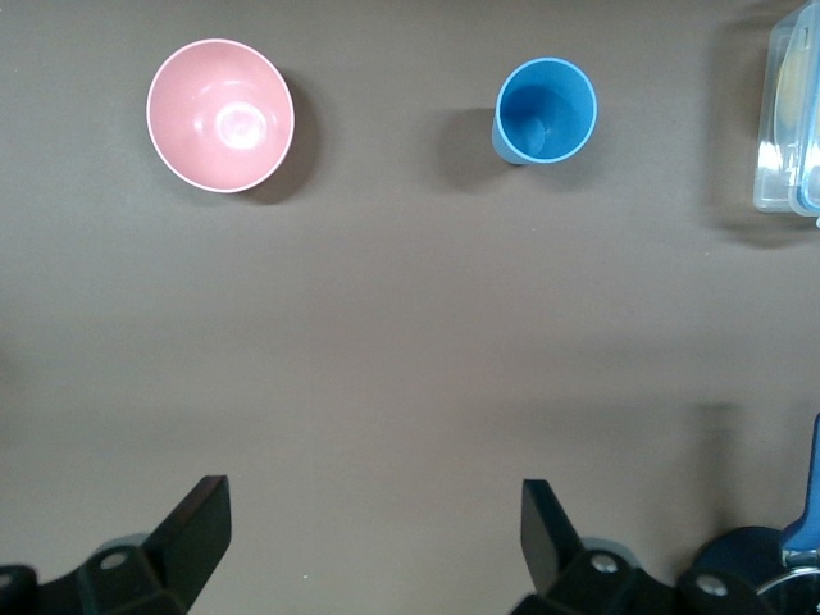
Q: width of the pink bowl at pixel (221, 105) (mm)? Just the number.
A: 133
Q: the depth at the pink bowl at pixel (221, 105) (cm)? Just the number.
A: 48.8
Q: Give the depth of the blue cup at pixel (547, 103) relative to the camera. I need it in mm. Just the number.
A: 464
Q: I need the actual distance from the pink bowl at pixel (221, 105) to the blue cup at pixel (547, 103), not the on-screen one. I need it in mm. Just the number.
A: 318
